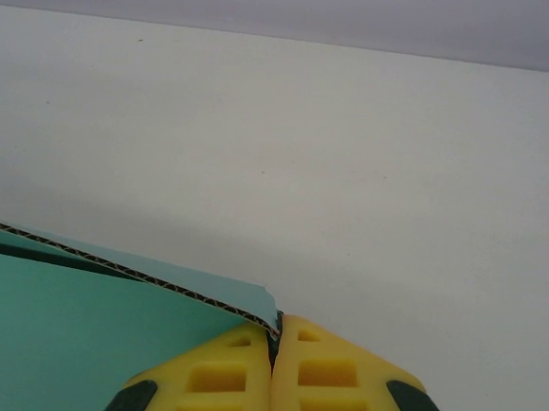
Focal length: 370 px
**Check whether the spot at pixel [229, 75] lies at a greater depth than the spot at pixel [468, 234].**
Yes.

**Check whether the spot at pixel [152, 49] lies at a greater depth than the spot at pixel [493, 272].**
Yes.

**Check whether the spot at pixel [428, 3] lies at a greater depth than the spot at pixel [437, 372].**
Yes.

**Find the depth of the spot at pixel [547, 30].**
0.409 metres.

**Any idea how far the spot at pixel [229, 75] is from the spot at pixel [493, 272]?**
0.309 metres.

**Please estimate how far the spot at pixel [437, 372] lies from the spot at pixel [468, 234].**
0.109 metres.

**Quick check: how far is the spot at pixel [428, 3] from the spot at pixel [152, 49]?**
0.322 metres.

